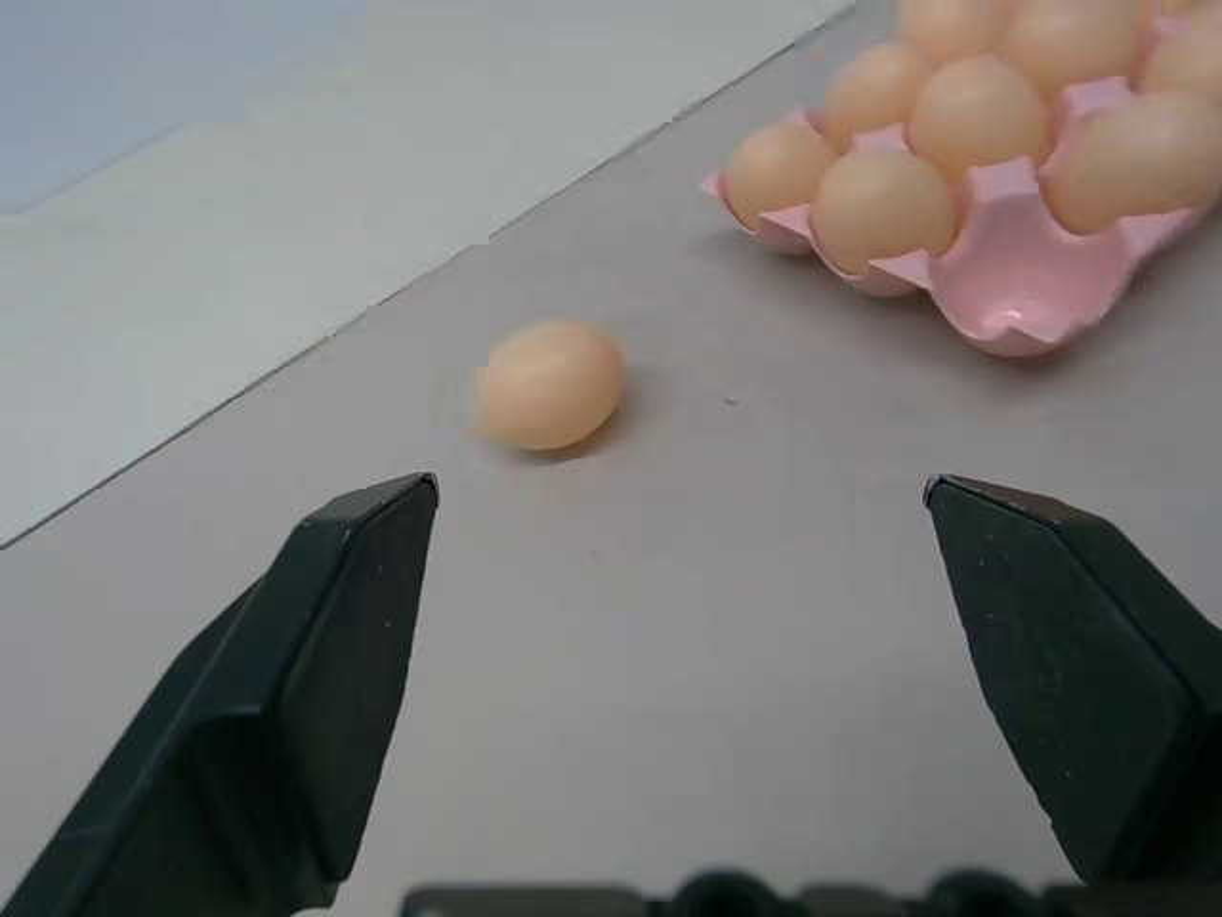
<question>Am I right that the light orange-brown egg near x=774, y=172 is wider than 1.5 cm? Return a boolean.</question>
<answer>true</answer>
<question>Depth reading at the light orange-brown egg near x=774, y=172? Report lengths in centimetres. No need to be exact.</question>
<answer>24</answer>
